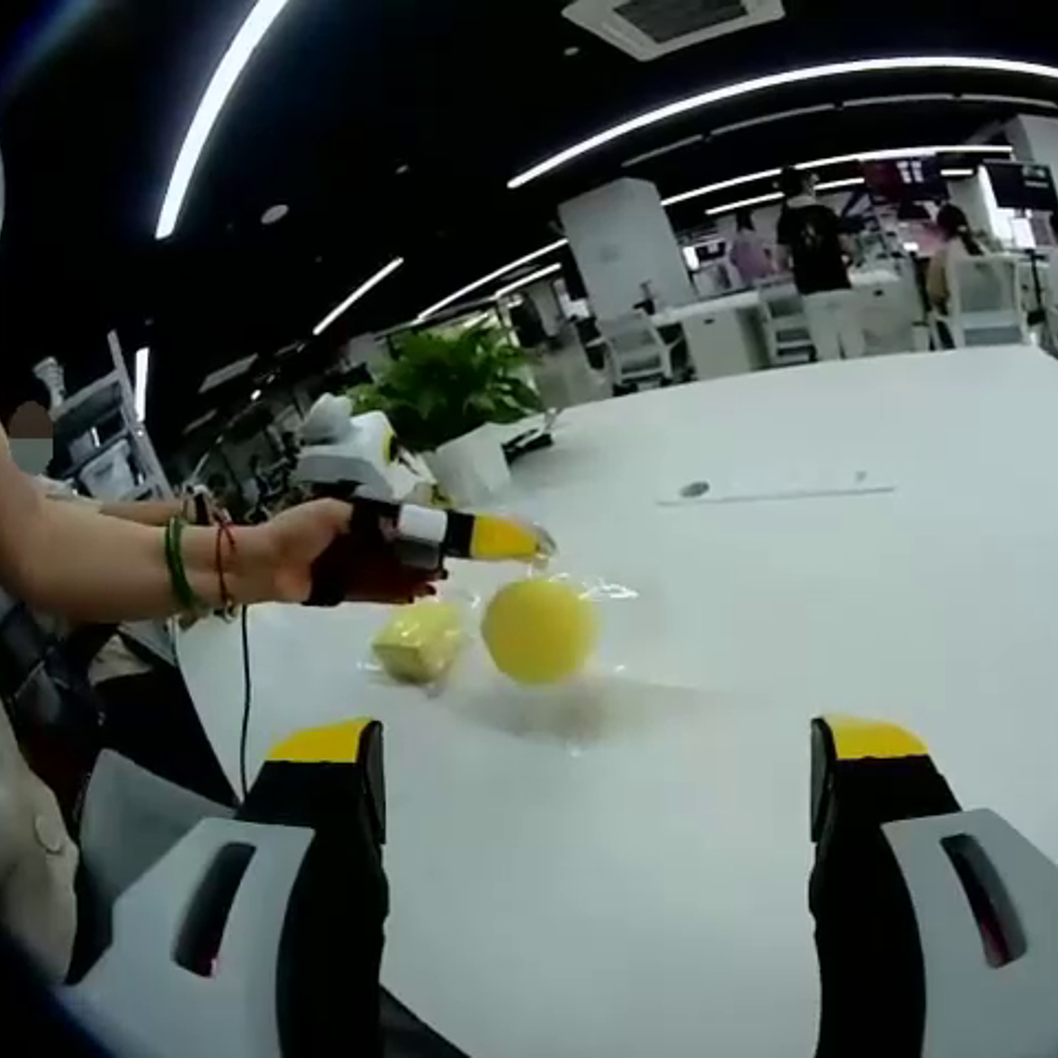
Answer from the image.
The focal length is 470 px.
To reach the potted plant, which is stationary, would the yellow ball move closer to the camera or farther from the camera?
farther
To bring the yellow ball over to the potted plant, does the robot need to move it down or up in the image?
up
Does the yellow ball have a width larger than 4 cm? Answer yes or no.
yes
